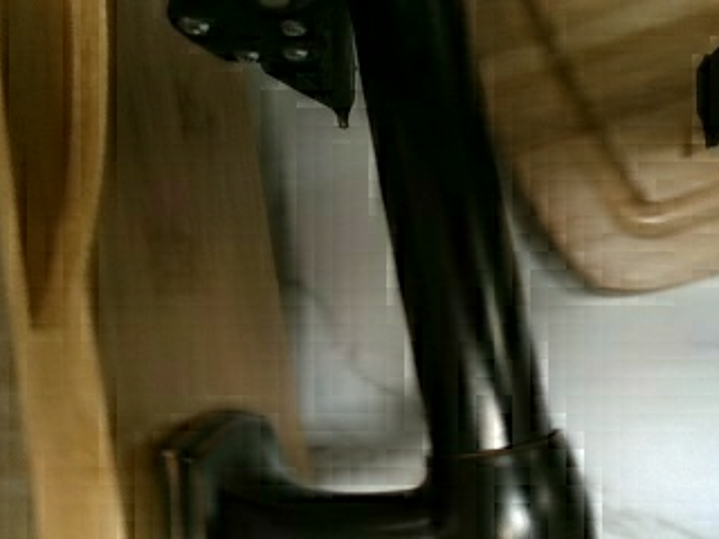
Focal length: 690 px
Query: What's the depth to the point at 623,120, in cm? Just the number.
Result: 18.7
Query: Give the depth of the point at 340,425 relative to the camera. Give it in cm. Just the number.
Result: 21.1
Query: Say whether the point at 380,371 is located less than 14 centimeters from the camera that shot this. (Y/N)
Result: N
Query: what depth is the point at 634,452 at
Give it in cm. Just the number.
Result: 19.5
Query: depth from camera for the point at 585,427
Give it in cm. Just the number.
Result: 19.8
